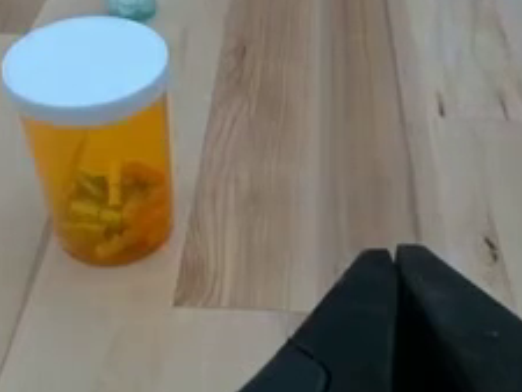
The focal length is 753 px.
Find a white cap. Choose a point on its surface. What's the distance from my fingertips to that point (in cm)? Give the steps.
Where the fingertips would meet: at (397, 277), depth ~ 10.9 cm
White cap: at (86, 70), depth ~ 20.4 cm
Forward = object depth - fingertip depth = 20.4 - 10.9 = 9.5 cm
Right of the fingertips ~ -7.5 cm
Down from the fingertips ~ -4.0 cm
Total distance = sqrt(forward**2 + right**2 + down**2) = sqrt(9.5**2 + (-7.5)**2 + (-4.0)**2) = 12.7 cm
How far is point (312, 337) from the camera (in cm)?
7.5
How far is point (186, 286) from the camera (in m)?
0.234
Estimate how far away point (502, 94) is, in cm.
32.1
